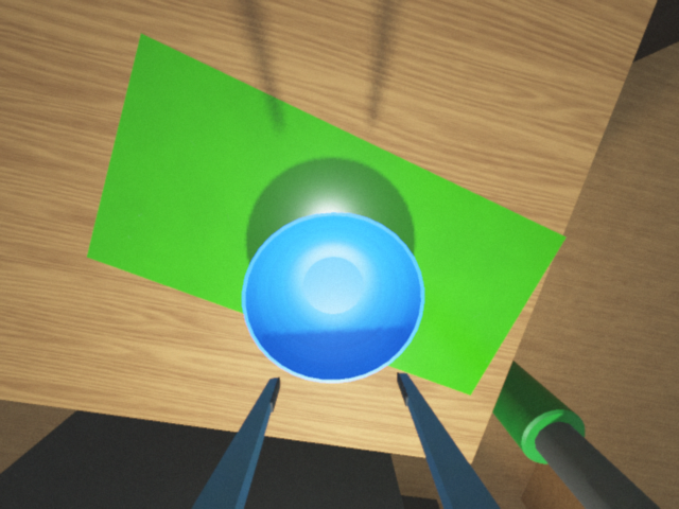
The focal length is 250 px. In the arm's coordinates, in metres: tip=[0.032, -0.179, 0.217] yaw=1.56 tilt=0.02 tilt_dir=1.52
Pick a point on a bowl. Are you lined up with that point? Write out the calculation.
Bowl: at (333, 297)
Going straight down, the gripper lands at: (332, 283)
Offset right in the picture ~ 0.001 m
Offset up in the picture ~ -0.017 m
Picture right, in the arm's axes = (cos(yaw), sin(yaw)) = (cos(1.56), sin(1.56)) = (0.011, 1.000)
Picture up, in the arm's axes = (-sin(yaw), cos(yaw)) = (-1.000, 0.011)
Move = offset right * picture right + offset up * picture up = 0.001 * (0.011, 1.000) + (-0.017) * (-1.000, 0.011) = (0.017, 0.001) m
New position = tip + move = (0.032, -0.179) + (0.017, 0.001) = (0.049, -0.178) m
Length of the move = sqrt(0.017**2 + 0.001**2) = 0.017 m
Lined up (within 0.02 m)? 0.017 < 0.02, so yes
